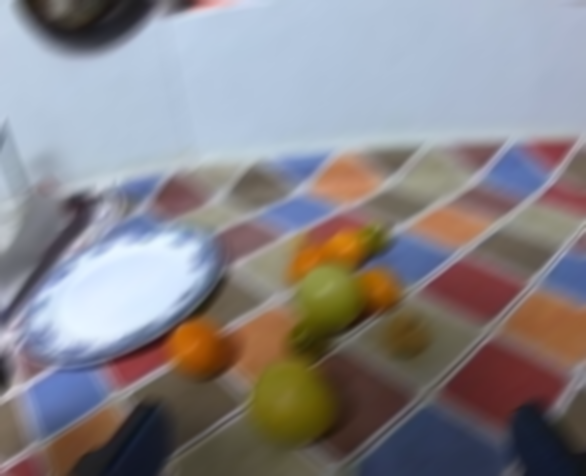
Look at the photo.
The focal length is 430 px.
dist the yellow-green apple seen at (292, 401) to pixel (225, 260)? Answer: 9.0 inches
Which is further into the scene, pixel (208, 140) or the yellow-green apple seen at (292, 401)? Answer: pixel (208, 140)
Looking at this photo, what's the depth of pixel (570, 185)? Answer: 18.5 inches
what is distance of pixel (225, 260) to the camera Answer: 16.9 inches
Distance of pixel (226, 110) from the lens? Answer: 21.2 inches
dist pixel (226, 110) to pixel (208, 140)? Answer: 1.9 inches
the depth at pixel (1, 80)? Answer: 20.1 inches
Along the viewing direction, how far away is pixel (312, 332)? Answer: 11.3 inches
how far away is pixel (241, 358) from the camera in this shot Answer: 12.1 inches
